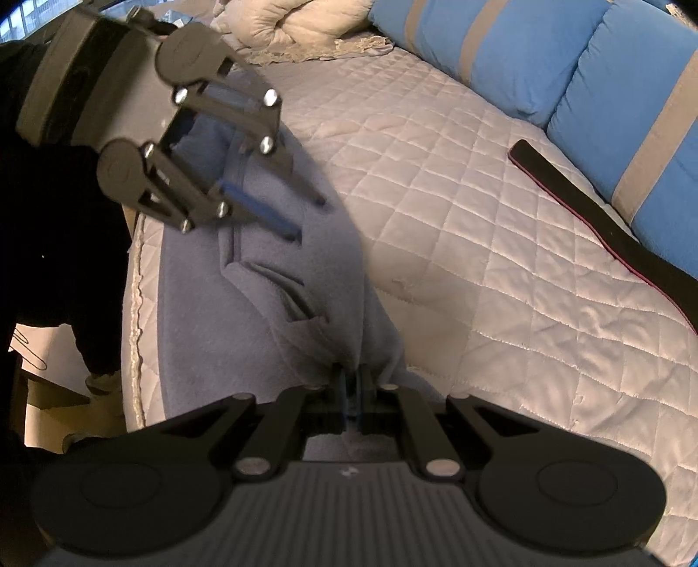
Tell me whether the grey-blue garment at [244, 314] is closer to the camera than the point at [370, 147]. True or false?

true

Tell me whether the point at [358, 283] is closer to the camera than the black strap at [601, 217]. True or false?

true

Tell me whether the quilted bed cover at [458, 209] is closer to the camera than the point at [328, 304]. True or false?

false

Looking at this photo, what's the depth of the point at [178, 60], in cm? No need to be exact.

13 cm

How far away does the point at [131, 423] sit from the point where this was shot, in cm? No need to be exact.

19 cm

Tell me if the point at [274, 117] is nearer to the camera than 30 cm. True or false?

true

